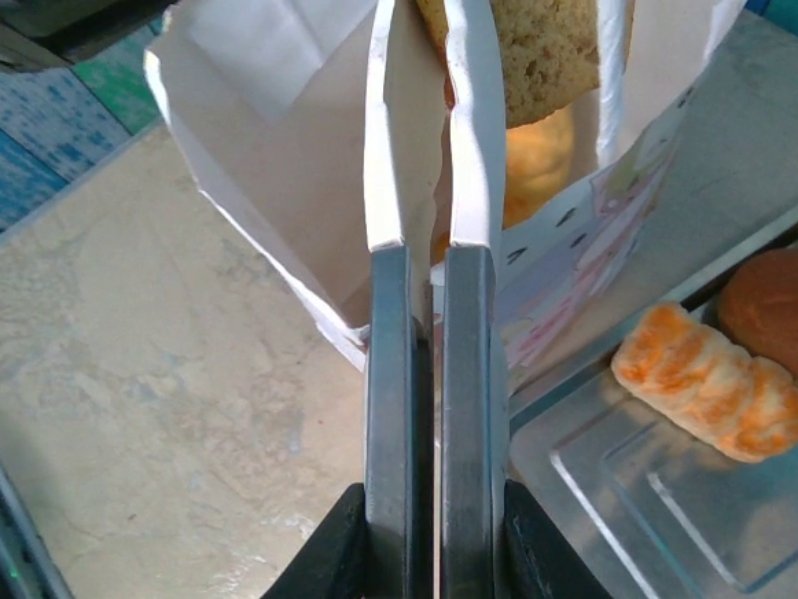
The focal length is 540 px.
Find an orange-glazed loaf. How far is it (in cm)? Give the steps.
Pixel: (738, 401)
Edges: (688, 431), (738, 346)
Apparent span = √((738 − 688)² + (431 − 346)²) = 99 px
Real span ≈ 6.0 cm
Depth = focal length × real span ÷ apparent span = 540 × 6.0 ÷ 99 = 32.7 cm
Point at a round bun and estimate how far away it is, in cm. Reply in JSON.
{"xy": [548, 48], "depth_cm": 12.8}
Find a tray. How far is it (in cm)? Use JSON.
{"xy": [745, 555], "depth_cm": 32.4}
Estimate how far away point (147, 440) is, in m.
0.40
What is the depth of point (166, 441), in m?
0.40
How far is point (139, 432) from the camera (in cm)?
40.0
